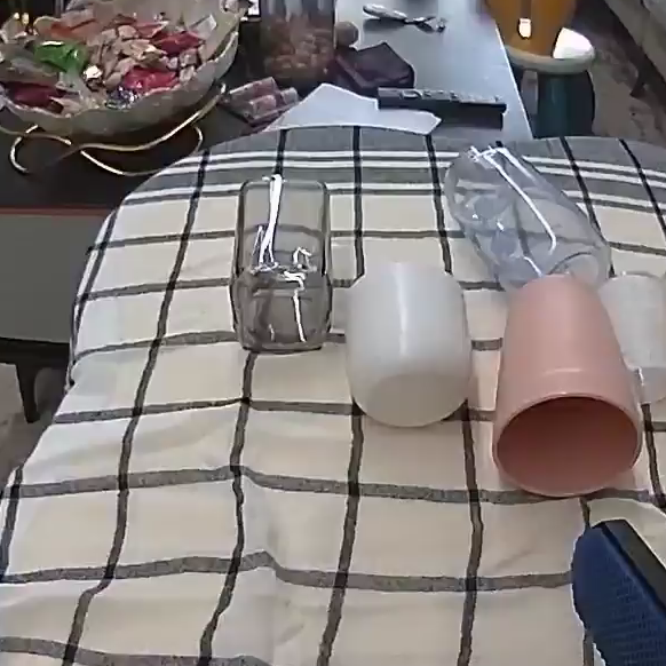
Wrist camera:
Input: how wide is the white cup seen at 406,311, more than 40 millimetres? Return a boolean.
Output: True
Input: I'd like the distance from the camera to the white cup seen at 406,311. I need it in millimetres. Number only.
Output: 351
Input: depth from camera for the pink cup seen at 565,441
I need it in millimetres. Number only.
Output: 333
